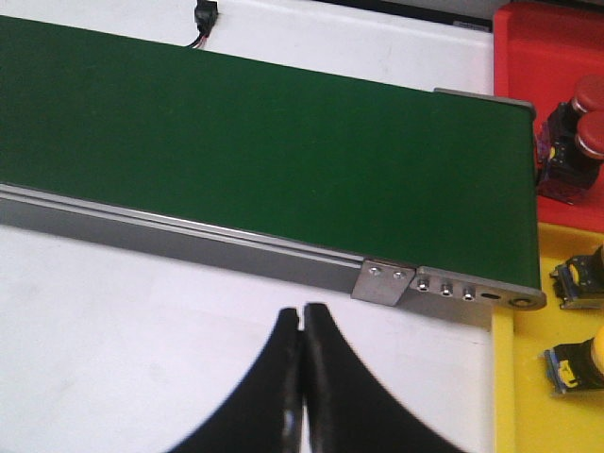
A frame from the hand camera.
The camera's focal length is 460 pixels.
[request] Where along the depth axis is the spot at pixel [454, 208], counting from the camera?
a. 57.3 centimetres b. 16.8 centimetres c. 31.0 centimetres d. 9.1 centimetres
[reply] c
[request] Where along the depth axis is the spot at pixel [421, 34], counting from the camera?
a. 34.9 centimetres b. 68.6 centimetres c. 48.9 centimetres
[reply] c
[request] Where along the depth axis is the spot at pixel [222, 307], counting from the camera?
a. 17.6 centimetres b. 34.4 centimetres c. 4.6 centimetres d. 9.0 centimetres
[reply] b
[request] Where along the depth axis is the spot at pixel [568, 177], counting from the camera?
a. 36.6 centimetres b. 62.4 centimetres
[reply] a
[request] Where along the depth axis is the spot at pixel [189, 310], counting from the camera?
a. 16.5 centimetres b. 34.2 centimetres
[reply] b
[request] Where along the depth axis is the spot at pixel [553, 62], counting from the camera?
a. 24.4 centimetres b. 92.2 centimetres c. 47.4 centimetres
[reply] c
